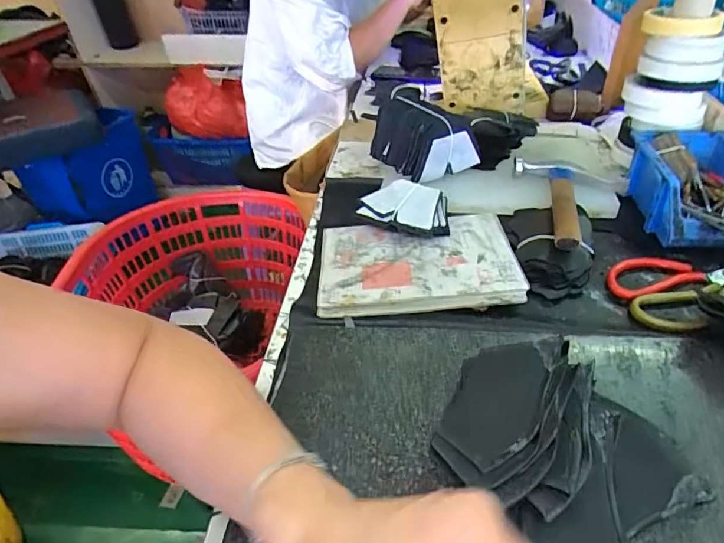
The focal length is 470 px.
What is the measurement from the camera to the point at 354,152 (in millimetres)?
750

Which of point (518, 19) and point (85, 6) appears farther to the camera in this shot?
point (85, 6)

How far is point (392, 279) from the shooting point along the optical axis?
1.563 feet

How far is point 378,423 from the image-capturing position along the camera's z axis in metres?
0.353

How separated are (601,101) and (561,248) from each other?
1.460ft

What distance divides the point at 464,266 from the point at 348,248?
0.447ft

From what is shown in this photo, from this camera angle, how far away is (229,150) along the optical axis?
1914 mm

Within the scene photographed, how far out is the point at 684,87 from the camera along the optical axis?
559 mm

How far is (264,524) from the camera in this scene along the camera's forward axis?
215 millimetres

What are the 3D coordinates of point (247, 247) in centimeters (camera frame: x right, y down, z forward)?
(-27.7, -5.9, 119.6)

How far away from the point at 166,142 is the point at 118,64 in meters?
0.415

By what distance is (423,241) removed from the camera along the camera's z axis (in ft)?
1.697

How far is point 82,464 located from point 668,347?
3.985 feet

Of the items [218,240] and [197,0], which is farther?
[197,0]

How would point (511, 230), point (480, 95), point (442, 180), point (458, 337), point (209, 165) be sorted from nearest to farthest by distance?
point (458, 337) < point (511, 230) < point (442, 180) < point (480, 95) < point (209, 165)

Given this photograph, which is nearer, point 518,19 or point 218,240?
point 518,19

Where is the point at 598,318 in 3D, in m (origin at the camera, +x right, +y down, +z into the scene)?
(0.229, 0.046, 0.439)

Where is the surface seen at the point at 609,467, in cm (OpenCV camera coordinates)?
(16.0, 12.7, 29.1)

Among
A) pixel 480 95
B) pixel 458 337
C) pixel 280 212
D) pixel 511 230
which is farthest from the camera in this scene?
pixel 280 212

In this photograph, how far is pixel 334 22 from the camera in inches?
36.68

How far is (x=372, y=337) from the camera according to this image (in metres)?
0.421

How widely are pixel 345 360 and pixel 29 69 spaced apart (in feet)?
5.987

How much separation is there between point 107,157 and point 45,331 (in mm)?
1691
